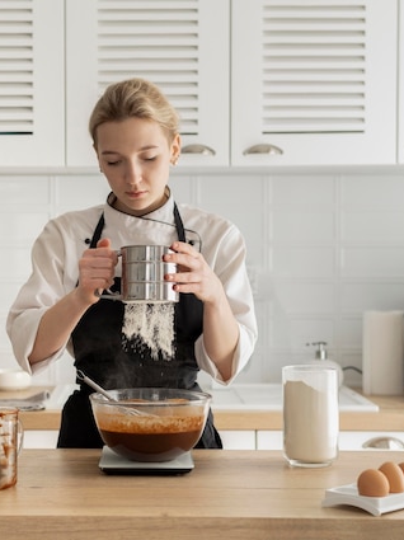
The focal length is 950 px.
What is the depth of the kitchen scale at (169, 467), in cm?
165.1
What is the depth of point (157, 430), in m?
1.654
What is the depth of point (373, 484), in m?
1.428
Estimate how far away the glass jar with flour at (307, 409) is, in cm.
170.5
